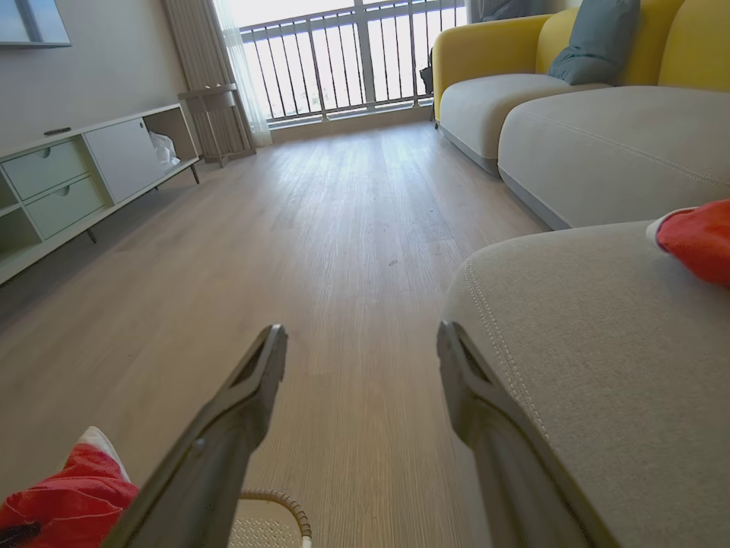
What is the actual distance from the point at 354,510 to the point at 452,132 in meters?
1.961

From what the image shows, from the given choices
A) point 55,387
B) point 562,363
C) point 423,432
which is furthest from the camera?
point 55,387

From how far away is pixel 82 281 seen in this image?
1.411 m

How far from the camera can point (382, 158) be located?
225.4 cm

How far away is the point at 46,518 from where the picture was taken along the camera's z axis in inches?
10.74

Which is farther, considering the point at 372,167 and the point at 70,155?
the point at 372,167

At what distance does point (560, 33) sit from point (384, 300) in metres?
1.742

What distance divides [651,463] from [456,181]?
161.8 cm

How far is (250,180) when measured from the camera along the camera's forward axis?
2327 mm

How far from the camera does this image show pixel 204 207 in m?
1.987

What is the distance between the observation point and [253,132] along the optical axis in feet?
9.976

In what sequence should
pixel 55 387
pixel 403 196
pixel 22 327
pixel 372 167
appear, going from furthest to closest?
pixel 372 167 → pixel 403 196 → pixel 22 327 → pixel 55 387

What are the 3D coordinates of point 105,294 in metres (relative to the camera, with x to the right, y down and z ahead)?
(-0.910, 0.071, 1.288)

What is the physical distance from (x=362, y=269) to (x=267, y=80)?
8.872ft

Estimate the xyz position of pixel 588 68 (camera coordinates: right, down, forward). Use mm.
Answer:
(840, -775, 1399)

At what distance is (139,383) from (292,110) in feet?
9.692

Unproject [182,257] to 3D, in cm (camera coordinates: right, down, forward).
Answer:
(-71.4, -6.4, 145.2)

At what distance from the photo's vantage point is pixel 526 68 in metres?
2.145

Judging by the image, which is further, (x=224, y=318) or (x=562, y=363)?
(x=224, y=318)

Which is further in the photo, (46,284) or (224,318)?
(46,284)

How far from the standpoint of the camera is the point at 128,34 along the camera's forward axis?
2239mm

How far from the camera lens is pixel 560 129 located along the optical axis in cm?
100.2

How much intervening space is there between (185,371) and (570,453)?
86.1 cm
